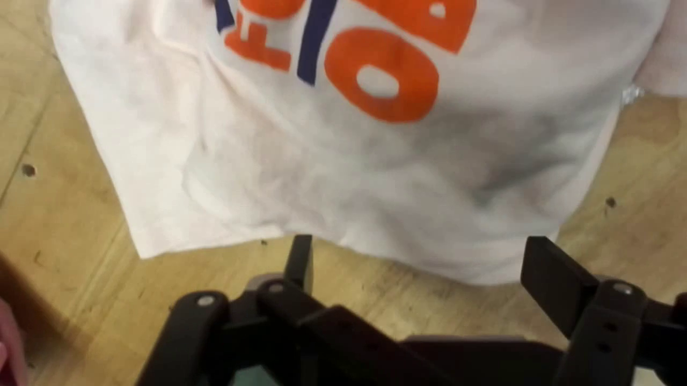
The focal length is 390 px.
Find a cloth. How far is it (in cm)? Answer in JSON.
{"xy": [382, 125], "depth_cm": 19.4}
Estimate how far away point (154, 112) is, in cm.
22.7
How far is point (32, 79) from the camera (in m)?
0.25
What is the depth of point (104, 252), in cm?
28.0
